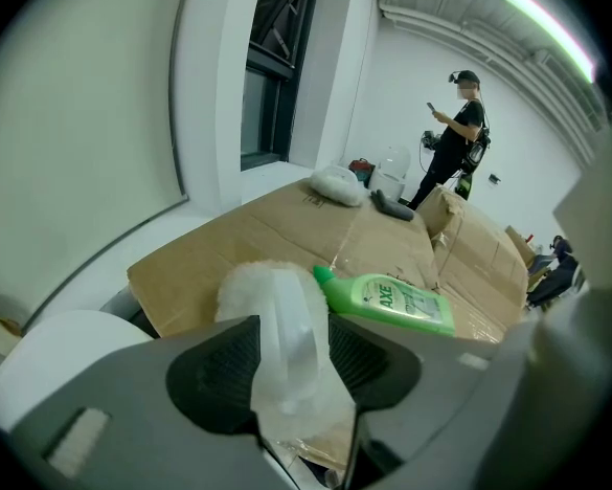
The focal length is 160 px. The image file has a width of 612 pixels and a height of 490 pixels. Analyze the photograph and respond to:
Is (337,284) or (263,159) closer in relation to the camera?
(337,284)

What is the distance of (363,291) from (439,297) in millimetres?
144

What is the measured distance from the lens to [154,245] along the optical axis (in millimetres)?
330

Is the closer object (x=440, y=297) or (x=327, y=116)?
(x=440, y=297)

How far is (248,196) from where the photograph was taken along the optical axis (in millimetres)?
614

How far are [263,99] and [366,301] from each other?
1.38 meters

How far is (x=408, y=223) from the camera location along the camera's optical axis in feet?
1.57

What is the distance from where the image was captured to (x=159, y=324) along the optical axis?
13.2 centimetres

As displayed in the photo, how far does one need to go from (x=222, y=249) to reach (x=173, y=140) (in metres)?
0.43

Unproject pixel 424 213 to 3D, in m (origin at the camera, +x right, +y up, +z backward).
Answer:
(0.526, 0.139, -0.609)

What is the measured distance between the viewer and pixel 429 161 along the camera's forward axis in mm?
1685

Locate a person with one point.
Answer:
(457, 134)

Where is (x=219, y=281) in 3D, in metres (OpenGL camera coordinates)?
(-0.121, -0.051, -0.201)

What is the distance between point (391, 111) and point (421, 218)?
2.03m

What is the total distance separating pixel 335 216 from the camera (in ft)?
1.31

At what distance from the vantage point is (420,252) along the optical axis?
373mm

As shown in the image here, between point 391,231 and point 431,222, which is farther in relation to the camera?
point 431,222

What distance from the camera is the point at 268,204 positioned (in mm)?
376
